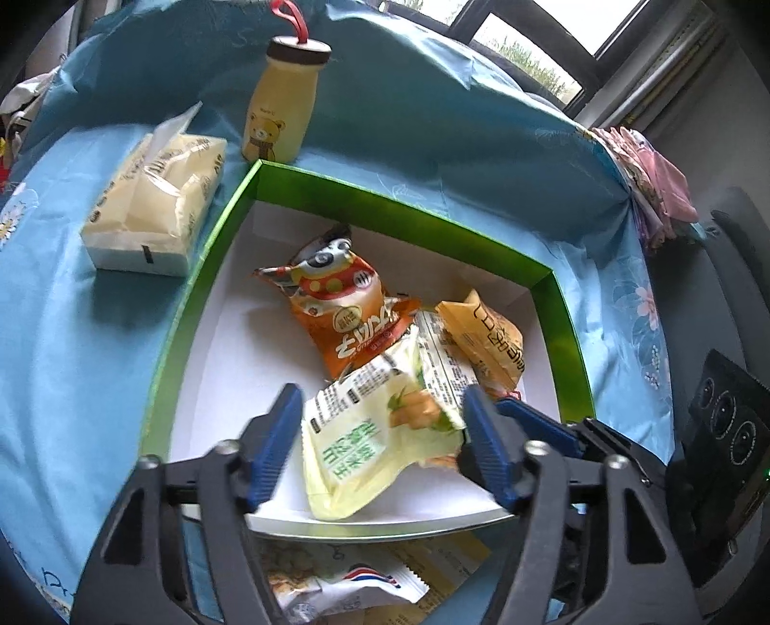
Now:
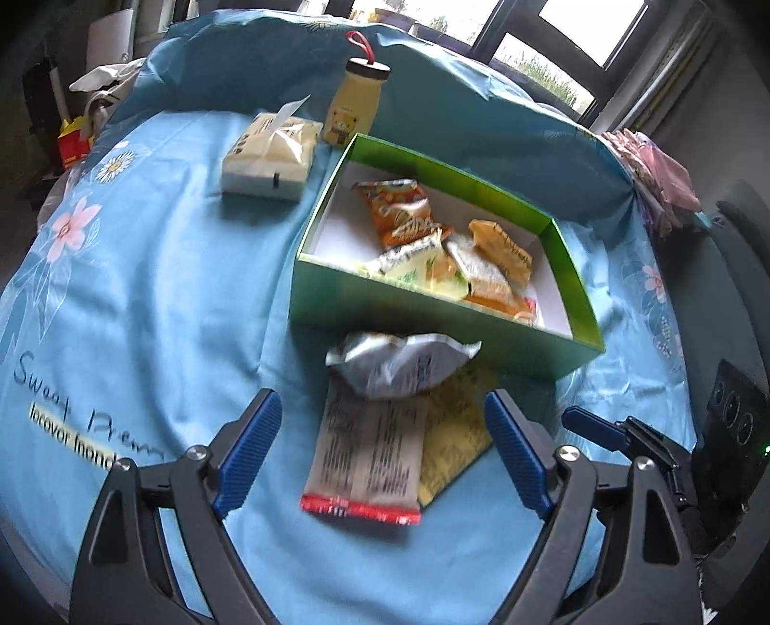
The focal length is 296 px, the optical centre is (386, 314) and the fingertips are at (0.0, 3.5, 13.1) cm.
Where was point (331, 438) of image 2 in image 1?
out of view
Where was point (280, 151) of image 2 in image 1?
[143, 214]
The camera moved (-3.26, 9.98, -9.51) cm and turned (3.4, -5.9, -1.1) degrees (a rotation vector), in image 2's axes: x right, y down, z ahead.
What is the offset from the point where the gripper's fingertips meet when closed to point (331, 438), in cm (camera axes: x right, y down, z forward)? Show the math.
Same point in image 1: out of view, so can't triangulate
Depth by eye ≈ 17.1 cm
Right of the camera ≈ -3.4 cm
Down from the camera ≈ 7.7 cm
From the fingertips = (right, down, depth) - fingertips = (-3.4, 7.7, 17.1) - (0.0, 3.5, 13.1) = (-3.4, 4.2, 4.0) cm
Between the fingers? no
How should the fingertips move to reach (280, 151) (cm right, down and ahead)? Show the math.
Same point in image 1: (143, 214)
Lens distortion: too large to triangulate
Depth by eye ≈ 24.2 cm
Right of the camera ≈ -10.3 cm
Down from the camera ≈ -15.9 cm
From the fingertips = (right, down, depth) - fingertips = (-10.3, -15.9, 24.2) - (0.0, 3.5, 13.1) = (-10.3, -19.4, 11.1) cm
Between the fingers? no
